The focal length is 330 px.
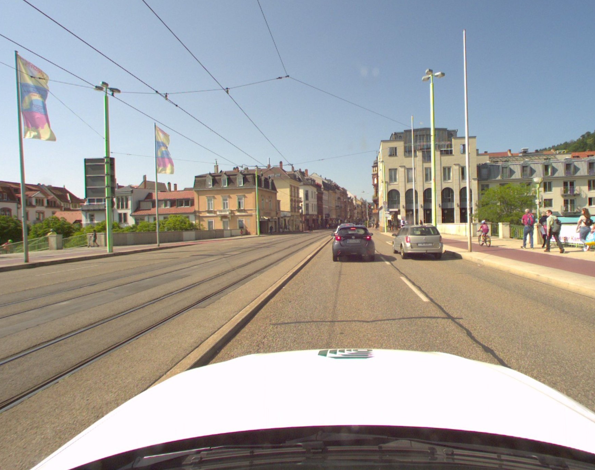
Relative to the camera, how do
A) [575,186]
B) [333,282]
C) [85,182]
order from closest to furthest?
[333,282] → [85,182] → [575,186]

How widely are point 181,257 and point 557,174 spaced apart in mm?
54659

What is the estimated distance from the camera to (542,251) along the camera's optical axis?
12.5 meters

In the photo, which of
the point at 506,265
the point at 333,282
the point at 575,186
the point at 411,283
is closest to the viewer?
the point at 411,283

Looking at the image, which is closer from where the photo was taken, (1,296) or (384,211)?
(1,296)

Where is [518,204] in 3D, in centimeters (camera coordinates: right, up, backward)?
(2794, 374, -3887)

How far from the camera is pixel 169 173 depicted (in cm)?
2905

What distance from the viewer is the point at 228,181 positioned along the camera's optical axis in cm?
5934

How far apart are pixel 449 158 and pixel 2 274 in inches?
2033

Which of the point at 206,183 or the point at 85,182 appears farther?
the point at 206,183

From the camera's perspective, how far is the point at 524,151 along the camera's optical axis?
62373mm

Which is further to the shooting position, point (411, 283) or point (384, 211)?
point (384, 211)

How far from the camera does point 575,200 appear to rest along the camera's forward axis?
46.0 m

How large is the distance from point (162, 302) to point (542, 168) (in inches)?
2309

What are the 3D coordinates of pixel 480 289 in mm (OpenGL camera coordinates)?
(4134, -1219, -7114)

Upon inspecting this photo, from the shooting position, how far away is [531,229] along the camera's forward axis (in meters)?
13.8

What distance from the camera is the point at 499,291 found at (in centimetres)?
686

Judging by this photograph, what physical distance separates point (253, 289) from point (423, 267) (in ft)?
20.3

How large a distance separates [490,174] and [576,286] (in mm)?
50890

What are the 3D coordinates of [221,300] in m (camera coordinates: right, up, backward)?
(-1.44, -1.26, -6.82)

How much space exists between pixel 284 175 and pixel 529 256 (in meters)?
68.6

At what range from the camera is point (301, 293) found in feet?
24.1

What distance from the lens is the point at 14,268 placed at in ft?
54.5
